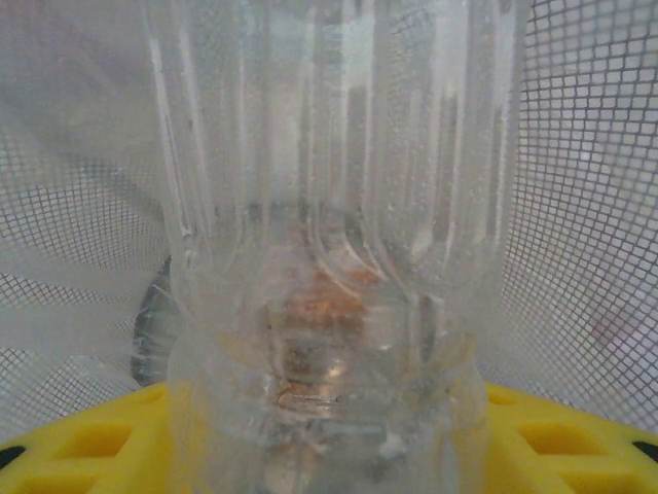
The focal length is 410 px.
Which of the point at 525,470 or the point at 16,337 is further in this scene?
the point at 16,337

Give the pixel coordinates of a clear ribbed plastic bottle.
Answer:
[329, 206]

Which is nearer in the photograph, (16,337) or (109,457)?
(109,457)

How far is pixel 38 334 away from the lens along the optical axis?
181mm

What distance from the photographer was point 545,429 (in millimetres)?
70

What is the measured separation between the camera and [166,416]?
0.241 ft

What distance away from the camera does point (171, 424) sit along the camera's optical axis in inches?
2.91

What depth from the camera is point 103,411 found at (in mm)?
73

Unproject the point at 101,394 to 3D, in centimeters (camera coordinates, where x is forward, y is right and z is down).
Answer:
(22.4, -12.4, 8.2)

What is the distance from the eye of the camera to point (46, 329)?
186 mm

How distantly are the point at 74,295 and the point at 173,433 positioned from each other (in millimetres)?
160

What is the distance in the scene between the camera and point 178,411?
0.077 meters

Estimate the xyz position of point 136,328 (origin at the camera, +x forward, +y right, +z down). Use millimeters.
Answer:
(264, -123, 53)

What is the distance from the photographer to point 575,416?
0.232ft

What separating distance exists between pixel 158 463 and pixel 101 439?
0.038 feet

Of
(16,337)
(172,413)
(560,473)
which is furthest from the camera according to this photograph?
(16,337)
